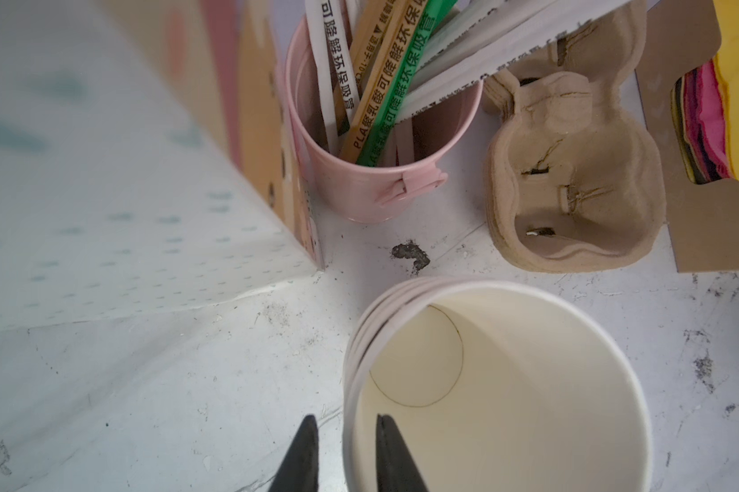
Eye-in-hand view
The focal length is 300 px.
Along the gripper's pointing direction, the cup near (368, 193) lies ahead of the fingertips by eleven centimetres.
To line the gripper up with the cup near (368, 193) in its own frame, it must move four centimetres up.
